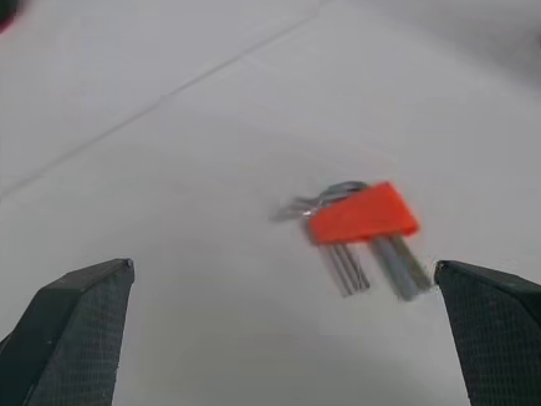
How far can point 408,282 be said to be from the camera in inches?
8.32

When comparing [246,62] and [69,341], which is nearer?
[69,341]

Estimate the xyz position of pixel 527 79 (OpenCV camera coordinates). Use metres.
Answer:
(0.160, -0.077, 0.320)

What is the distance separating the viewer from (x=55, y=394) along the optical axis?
6.1cm

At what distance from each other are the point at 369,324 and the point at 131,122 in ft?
0.538

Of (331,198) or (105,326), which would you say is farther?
(331,198)

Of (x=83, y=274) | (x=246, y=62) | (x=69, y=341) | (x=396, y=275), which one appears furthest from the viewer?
(x=246, y=62)

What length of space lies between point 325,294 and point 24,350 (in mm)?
154

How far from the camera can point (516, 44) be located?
1.133ft

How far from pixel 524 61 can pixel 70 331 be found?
0.345m

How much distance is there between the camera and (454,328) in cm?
9.9

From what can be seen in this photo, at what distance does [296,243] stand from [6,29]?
24.8 cm

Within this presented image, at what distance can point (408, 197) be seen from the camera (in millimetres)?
246

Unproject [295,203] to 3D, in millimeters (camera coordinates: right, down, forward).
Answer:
(12, 1, 237)

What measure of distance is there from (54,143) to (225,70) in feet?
0.369

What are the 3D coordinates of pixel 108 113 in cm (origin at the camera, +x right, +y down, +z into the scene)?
(-8.9, -4.9, 27.0)

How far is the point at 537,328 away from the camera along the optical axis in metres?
0.071

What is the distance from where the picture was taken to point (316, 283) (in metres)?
0.208

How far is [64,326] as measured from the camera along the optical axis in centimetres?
6.5

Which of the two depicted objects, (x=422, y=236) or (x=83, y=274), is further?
(x=422, y=236)

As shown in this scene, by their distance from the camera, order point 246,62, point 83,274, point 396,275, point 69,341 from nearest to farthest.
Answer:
point 69,341 → point 83,274 → point 396,275 → point 246,62

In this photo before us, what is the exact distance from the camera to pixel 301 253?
218 mm

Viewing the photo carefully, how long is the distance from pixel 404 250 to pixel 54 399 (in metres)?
0.183
